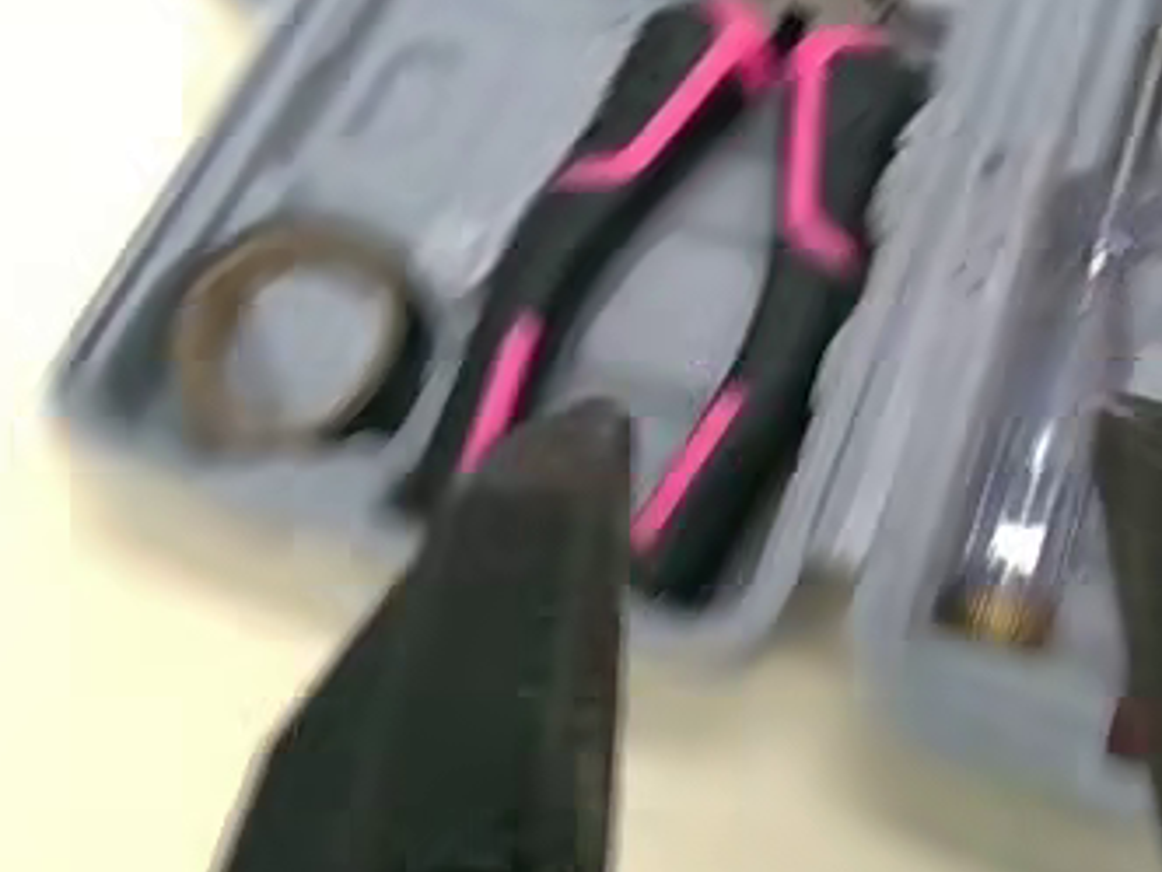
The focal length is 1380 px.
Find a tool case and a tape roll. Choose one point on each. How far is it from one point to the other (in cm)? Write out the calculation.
Tool case: at (449, 15), depth ≈ 24.7 cm
Tape roll: at (295, 250), depth ≈ 22.2 cm
Offset across the image ≈ 4.7 cm
Depth offset = 24.7 − 22.2 = 2.5 cm
Distance = √(offset across the image² + depth offset²) = √(4.7² + 2.5²) = 5.3 cm
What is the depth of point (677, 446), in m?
0.198
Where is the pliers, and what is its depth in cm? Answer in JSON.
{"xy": [792, 26], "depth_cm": 23.2}
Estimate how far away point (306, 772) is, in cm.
6.1
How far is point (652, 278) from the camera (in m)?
0.214
